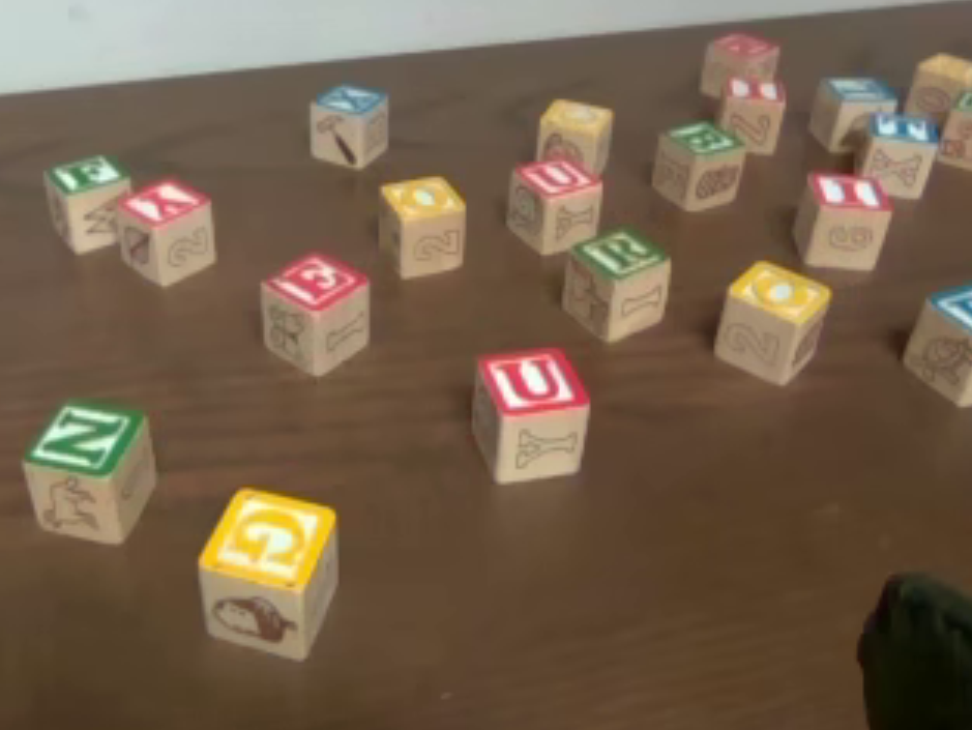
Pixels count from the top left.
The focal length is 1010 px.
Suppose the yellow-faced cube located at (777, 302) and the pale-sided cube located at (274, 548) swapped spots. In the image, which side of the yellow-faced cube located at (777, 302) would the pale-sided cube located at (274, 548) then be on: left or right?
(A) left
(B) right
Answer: (B)
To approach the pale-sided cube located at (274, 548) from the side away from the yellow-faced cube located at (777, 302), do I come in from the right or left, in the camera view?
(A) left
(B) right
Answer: (A)
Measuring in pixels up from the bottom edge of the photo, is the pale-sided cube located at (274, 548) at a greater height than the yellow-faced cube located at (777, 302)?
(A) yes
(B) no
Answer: (B)
